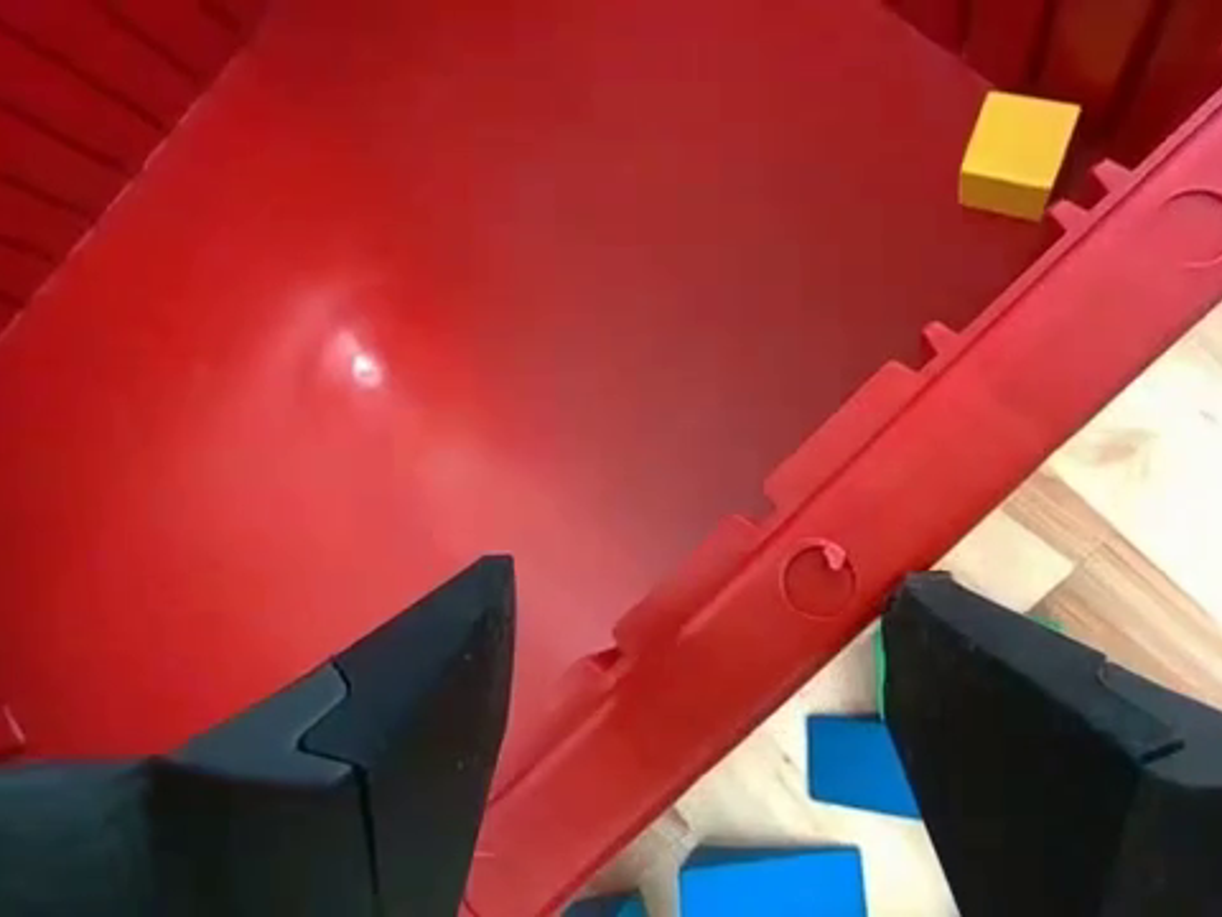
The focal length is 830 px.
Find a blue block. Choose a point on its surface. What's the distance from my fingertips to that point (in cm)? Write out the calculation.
Where the fingertips would meet: pixel (714, 597), depth ≈ 10.9 cm
Blue block: pixel (854, 767), depth ≈ 29.1 cm
Forward = object depth − fingertip depth = 29.1 − 10.9 = 18.2 cm
Right of the fingertips ≈ 6.7 cm
Down from the fingertips ≈ 9.1 cm
Straight-line distance = √(forward² + right² + down²) = √(18.2² + 6.7² + 9.1²) = 21.4 cm
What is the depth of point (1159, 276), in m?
0.097
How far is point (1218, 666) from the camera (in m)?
0.270
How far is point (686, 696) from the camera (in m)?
0.112
